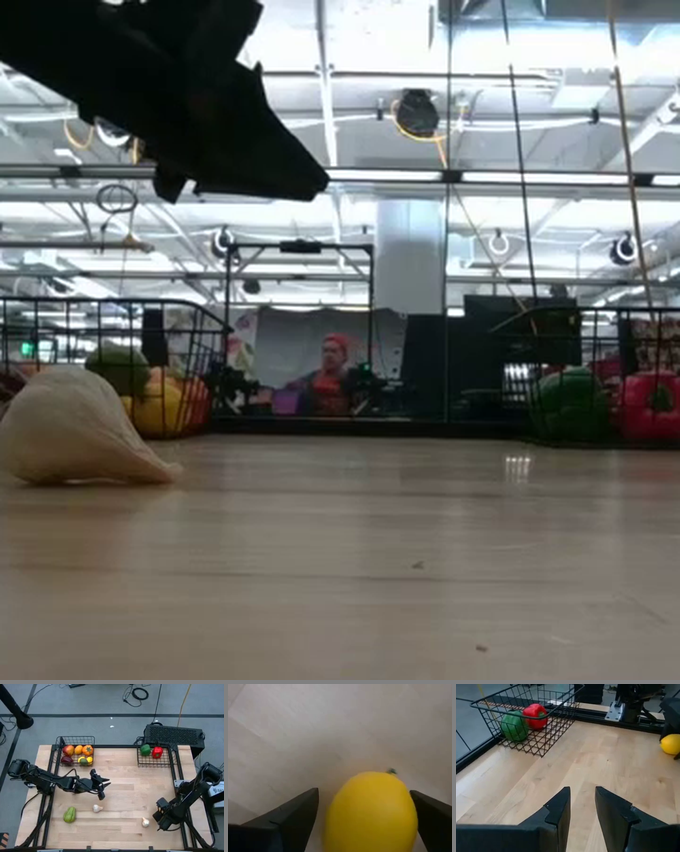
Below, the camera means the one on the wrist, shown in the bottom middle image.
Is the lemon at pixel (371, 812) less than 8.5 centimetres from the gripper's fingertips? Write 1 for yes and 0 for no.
1
